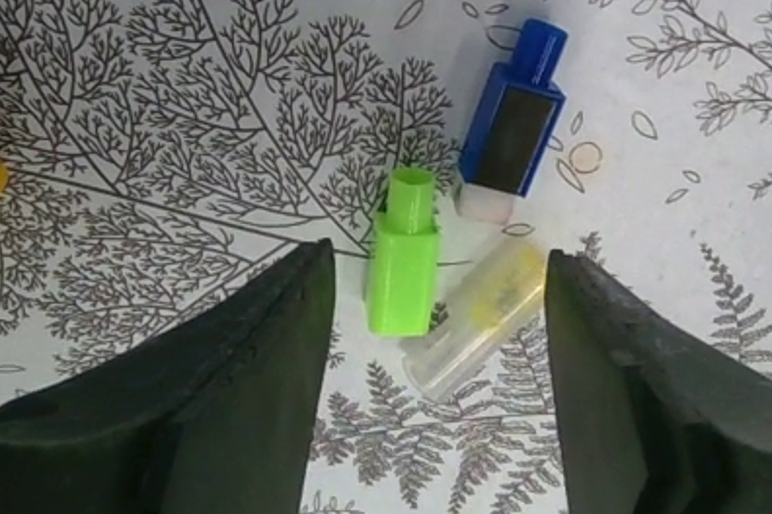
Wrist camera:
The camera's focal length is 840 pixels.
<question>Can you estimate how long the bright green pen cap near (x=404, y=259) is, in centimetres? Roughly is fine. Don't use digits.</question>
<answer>Four centimetres</answer>
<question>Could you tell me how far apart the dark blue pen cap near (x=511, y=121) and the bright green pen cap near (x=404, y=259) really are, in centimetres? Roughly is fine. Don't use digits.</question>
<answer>Four centimetres</answer>
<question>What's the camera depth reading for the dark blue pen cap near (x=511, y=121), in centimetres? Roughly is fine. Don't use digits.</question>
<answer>Sixteen centimetres</answer>
